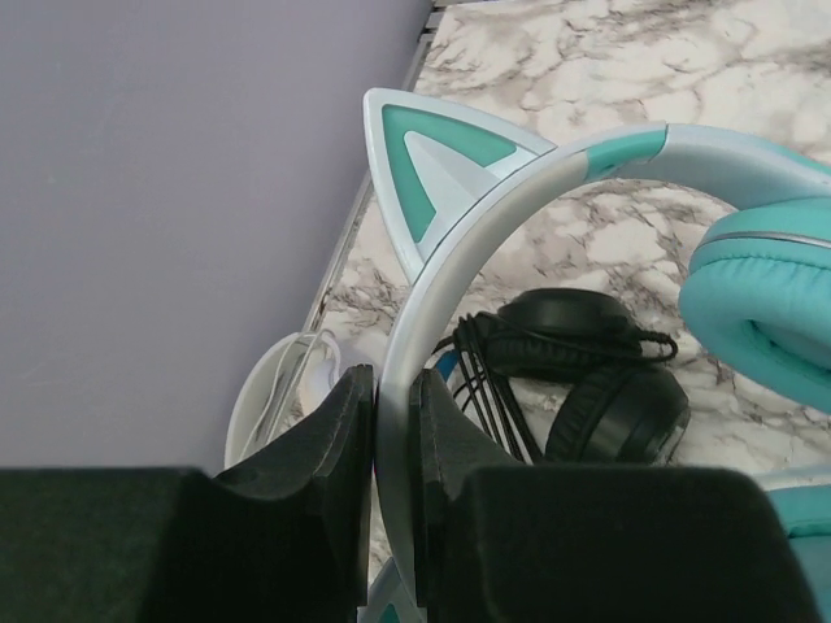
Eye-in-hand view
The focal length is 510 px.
(1) Lateral offset direction of the teal headphones at column 462, row 175 relative to the TCP: left or right? Answer in a sentence.
Solution: The lateral correction needed for the teal headphones at column 462, row 175 is to the right.
(2) how far is the cat ear at column 439, row 155 off the gripper centerline, left or right? Answer in centimeters. Answer in a sentence.
Solution: For the fingers to line up with the cat ear at column 439, row 155, the hand should shift 1.2 centimetres to the right.
(3) fingertips—the black headphones at column 625, row 414 distance? Answer in centimeters. Answer in a sentence.
Solution: The black headphones at column 625, row 414 sits 18.6 centimetres from the gripper's fingertips.
(4) Approach-axis distance from fingertips to the teal headphones at column 462, row 175, please. Answer in centimeters. Answer in a sentence.
Solution: Along the tool axis, the teal headphones at column 462, row 175 sits beyond the tool tip by 4.0 centimetres.
(5) How far forward, along the gripper's axis, is the cat ear at column 439, row 155 from the tips of the jaws? Answer in centimeters. Answer in a sentence.
Solution: Looking down the gripper's axis, the fingertips are behind the cat ear at column 439, row 155 by 4.4 centimetres.
